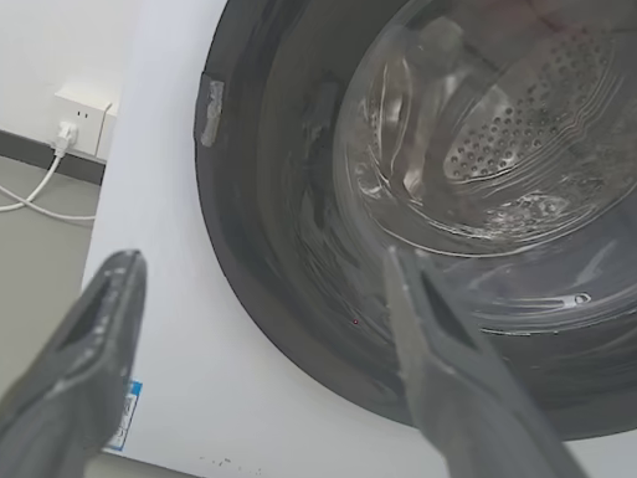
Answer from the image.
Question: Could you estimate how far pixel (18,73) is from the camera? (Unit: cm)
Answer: 104.2

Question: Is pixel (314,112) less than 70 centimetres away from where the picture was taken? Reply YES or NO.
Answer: YES

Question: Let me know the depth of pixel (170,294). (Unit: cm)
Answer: 52.4

